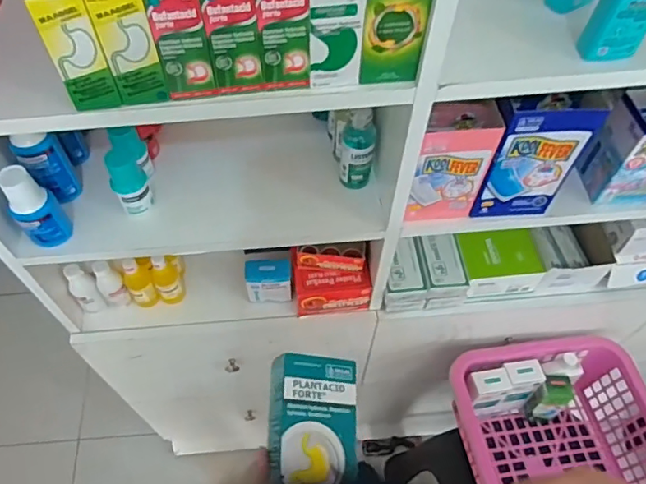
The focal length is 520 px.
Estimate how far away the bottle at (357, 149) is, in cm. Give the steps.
Edge pixels: (361, 109), (354, 189)
Actual size ≈ 10.1 cm
Size in the image = √((361 − 354)² + (189 − 109)²) = 80 px
Distance = focal length × actual size / size in the image = 520 × 10.1 / 80 = 65.7 cm
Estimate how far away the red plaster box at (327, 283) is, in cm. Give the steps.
Edge pixels: (292, 279), (371, 279)
Actual size ≈ 12.5 cm
Size in the image = 371 − 292 = 79 px
Distance = focal length × actual size / size in the image = 520 × 12.5 / 79 = 82.3 cm
